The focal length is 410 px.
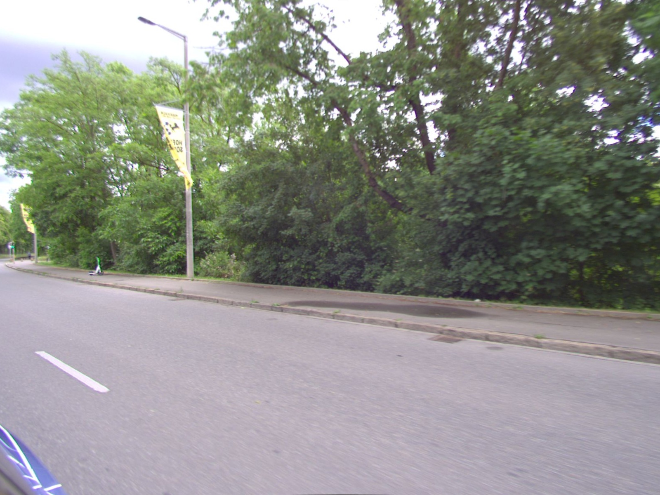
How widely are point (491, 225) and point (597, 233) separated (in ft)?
6.50

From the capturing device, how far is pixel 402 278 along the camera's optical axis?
1208 cm

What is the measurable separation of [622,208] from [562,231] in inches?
43.2

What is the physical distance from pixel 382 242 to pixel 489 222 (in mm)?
4680

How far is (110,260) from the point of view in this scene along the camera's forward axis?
29.1m

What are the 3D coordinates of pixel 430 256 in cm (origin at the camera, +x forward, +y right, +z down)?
(1243, 307, 28)

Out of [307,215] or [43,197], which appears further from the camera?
[43,197]

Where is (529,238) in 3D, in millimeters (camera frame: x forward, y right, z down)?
(8932, 4402, -195)

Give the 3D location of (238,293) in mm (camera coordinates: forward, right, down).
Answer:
(13486, -2972, 1443)

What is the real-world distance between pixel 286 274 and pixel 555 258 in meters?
8.87

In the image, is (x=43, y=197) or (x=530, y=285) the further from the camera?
(x=43, y=197)

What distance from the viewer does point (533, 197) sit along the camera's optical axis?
795 cm

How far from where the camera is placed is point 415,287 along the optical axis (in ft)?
36.8

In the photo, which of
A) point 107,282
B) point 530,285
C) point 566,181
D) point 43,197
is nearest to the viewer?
point 566,181

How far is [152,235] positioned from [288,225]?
11.1 metres

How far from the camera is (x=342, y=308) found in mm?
9493

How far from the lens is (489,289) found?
9754mm

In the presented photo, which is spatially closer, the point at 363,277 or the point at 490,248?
the point at 490,248

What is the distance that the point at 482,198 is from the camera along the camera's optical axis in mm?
8611

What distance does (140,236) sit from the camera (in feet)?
78.2

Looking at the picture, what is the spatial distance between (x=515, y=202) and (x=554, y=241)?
43.9 inches

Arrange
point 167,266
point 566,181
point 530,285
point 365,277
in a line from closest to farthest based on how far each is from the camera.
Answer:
point 566,181 < point 530,285 < point 365,277 < point 167,266

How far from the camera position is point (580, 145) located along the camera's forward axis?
7.61 metres
